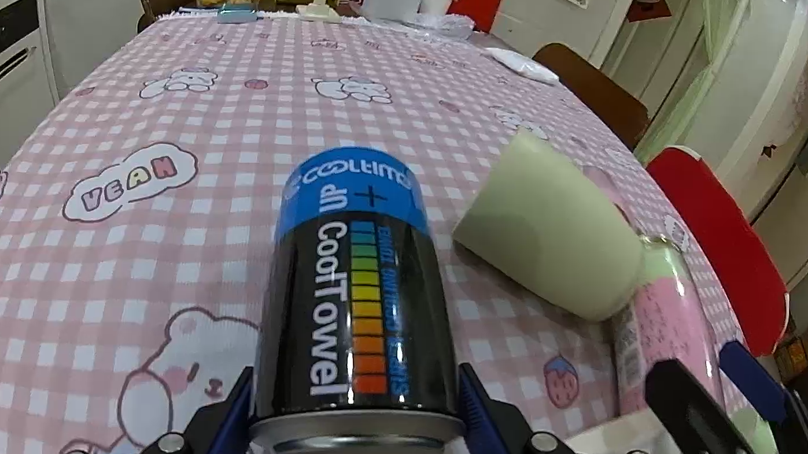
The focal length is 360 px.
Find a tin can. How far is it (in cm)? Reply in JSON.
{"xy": [353, 390], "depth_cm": 8.3}
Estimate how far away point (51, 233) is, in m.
0.156
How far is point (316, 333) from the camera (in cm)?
9.3
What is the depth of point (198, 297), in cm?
15.7
